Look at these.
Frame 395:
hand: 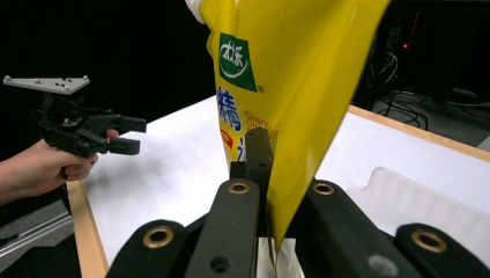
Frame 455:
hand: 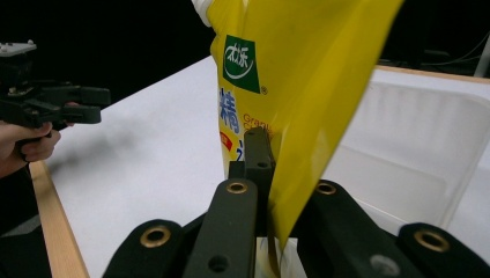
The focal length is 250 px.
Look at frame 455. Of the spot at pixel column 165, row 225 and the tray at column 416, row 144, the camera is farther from the tray at column 416, row 144.
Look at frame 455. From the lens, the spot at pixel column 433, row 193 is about 219 millimeters away.
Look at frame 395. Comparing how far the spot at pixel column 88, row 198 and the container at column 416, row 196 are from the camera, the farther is the spot at pixel column 88, row 198.
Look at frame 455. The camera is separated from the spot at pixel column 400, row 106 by 223 millimeters.
